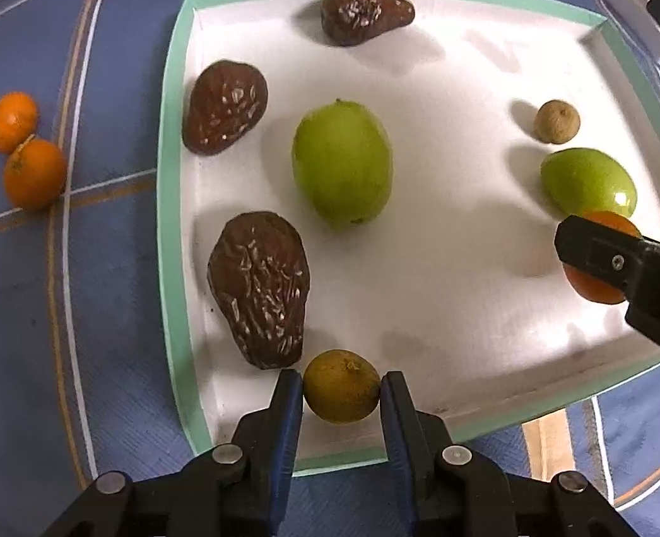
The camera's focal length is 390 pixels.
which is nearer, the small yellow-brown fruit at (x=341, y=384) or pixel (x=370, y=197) the small yellow-brown fruit at (x=341, y=384)
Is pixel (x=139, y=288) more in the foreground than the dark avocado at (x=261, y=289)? no
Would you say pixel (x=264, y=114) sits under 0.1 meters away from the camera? no
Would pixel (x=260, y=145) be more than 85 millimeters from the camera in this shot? yes
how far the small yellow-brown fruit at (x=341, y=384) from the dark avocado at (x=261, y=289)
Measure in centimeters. 4.1 centimeters
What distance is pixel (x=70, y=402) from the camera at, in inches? 5.5 inches
